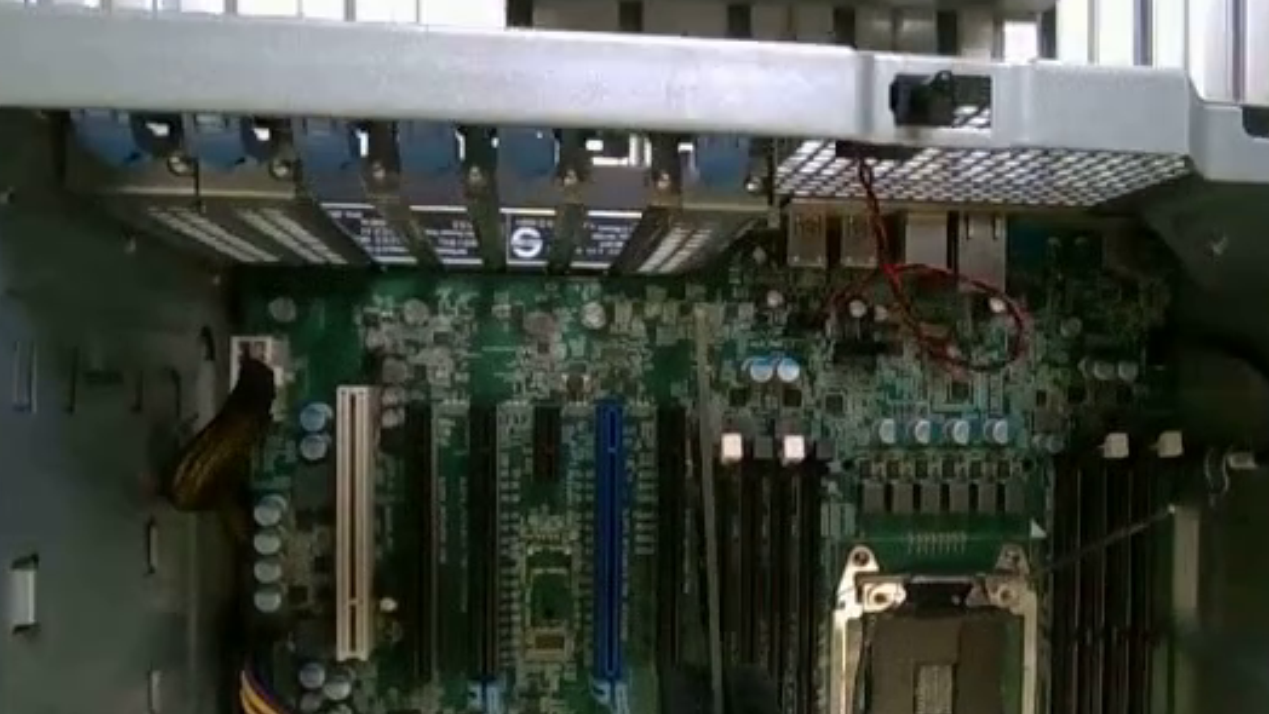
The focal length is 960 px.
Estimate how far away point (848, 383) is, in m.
0.333
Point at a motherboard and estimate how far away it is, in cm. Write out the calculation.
Location: (541, 490)
Endpoints: (248, 549), (1051, 498)
Span in the image = √((1051 − 248)² + (549 − 498)²) = 805 px
Physical span ≈ 27.6 cm
Distance = focal length × physical span / span in the image = 960 × 27.6 / 805 = 32.9 cm
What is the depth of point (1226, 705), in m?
0.324
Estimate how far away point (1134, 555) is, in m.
0.346
